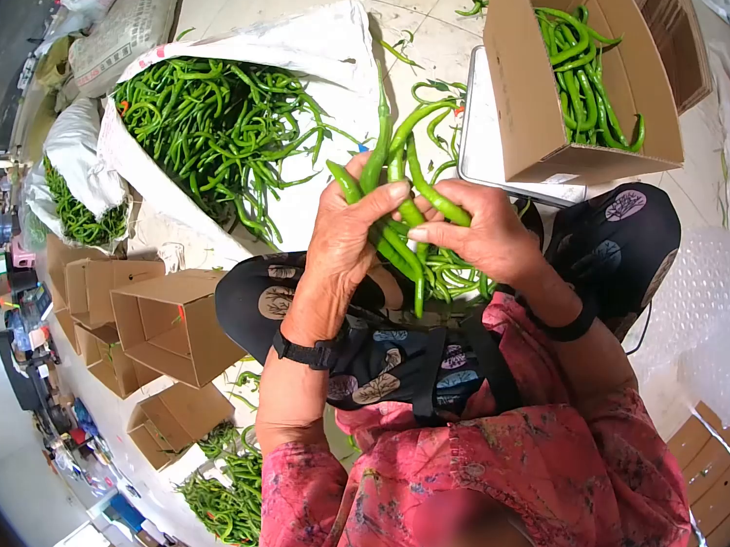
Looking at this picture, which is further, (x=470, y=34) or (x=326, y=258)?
(x=470, y=34)

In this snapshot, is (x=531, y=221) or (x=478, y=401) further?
(x=531, y=221)

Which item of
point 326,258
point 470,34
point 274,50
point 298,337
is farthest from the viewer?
point 470,34

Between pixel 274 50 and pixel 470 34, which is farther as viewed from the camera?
pixel 470 34

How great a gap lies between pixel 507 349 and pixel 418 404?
0.452 feet

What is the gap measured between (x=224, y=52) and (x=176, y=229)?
2.148ft

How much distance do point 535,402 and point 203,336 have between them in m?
0.600

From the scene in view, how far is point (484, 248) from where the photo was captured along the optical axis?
0.766ft

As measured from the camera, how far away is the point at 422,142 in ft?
2.094

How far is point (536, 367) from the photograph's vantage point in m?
0.327

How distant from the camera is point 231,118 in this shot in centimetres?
71.5

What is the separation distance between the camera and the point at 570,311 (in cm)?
22.4

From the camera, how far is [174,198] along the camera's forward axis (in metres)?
0.601

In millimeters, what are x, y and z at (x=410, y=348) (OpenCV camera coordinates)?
(73, 122, 473)

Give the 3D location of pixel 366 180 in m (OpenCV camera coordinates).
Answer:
(0.001, -0.081, 0.252)

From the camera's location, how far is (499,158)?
53.1cm

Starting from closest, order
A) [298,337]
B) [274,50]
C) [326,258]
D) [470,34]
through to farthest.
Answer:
[326,258] → [298,337] → [274,50] → [470,34]

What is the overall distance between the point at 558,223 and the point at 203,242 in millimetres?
957

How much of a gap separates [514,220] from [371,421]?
0.343m

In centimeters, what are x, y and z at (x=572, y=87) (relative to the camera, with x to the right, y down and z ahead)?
(30.9, -27.4, 30.2)

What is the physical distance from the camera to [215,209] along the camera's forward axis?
726 mm

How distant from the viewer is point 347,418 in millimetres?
428

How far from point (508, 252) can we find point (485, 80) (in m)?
0.499
